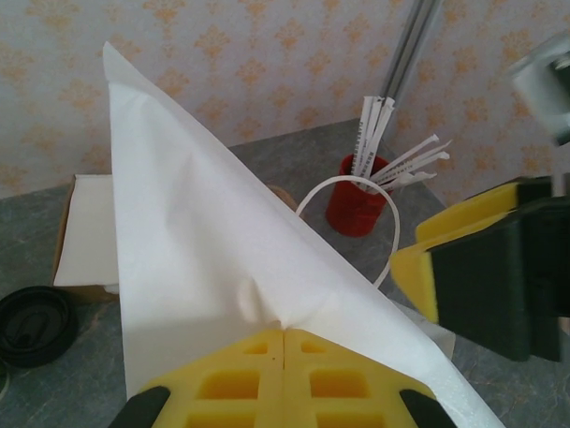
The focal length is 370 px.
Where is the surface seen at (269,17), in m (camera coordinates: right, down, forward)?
(-0.026, -0.324, 0.602)

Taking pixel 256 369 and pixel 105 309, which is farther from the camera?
pixel 105 309

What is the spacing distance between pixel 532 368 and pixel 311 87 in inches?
24.28

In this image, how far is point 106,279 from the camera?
486 millimetres

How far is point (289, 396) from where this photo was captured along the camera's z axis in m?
0.062

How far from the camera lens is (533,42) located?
56.9 cm

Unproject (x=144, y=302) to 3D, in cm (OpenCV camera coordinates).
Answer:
(-4.2, 2.7, 11.0)

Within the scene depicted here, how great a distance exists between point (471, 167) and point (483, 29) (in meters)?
0.247

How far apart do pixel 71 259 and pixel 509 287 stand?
1.688ft

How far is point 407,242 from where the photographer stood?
669 mm

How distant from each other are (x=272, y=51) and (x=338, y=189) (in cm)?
27.5

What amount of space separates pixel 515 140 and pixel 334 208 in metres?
0.334

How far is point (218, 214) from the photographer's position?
0.356 ft

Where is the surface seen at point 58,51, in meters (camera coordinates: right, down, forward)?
(-0.314, -0.225, 0.500)

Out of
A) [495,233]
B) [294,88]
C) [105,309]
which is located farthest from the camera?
[294,88]

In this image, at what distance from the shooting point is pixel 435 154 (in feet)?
1.781

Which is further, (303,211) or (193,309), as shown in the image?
(303,211)

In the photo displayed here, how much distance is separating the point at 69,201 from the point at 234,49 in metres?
0.361

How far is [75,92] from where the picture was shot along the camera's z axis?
54.9 centimetres

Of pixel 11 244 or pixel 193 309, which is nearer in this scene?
pixel 193 309

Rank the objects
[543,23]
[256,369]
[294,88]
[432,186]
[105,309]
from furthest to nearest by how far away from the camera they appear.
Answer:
[432,186] → [294,88] → [543,23] → [105,309] → [256,369]

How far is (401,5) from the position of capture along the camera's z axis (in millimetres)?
703

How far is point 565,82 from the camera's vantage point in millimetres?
143
